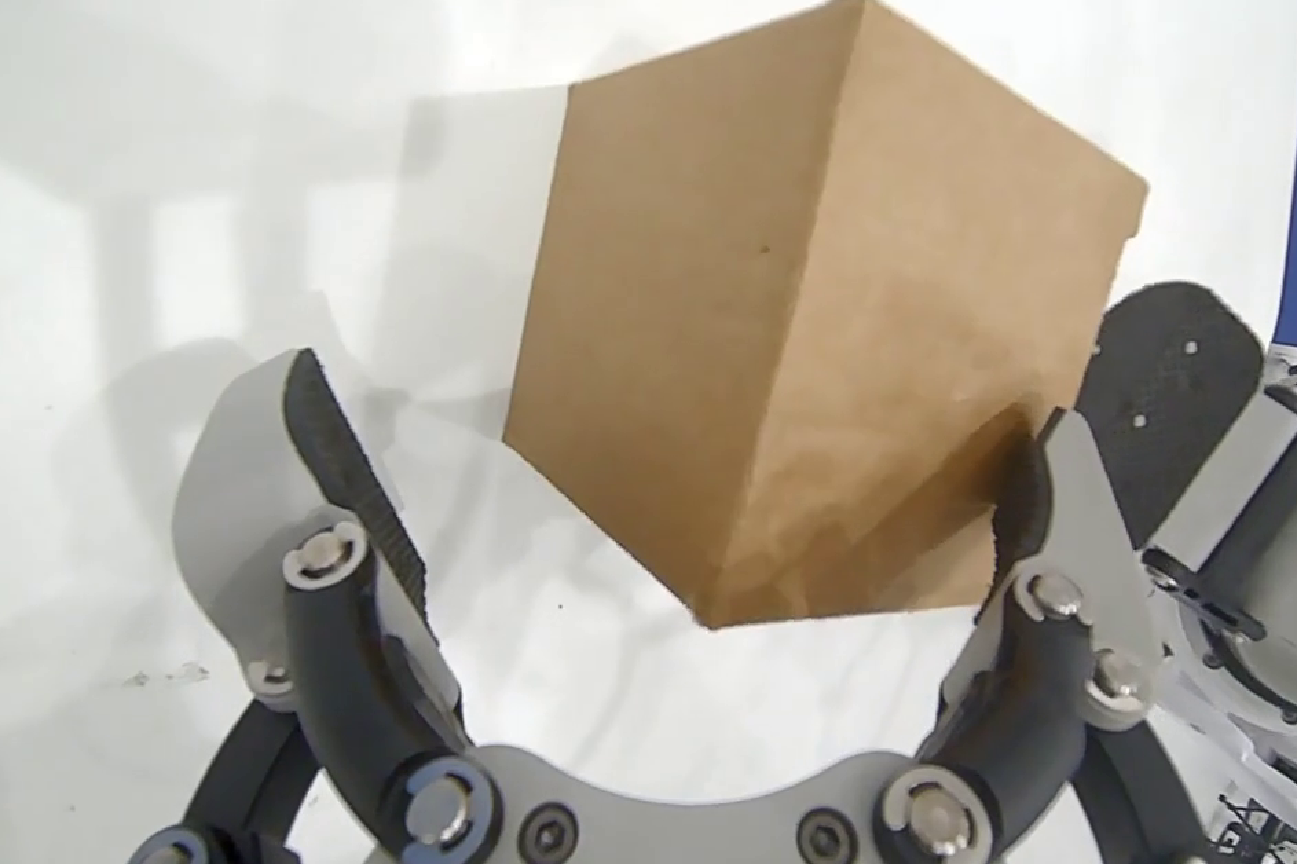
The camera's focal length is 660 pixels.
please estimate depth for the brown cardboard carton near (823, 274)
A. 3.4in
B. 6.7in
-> A
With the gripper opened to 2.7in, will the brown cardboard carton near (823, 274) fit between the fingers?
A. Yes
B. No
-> B
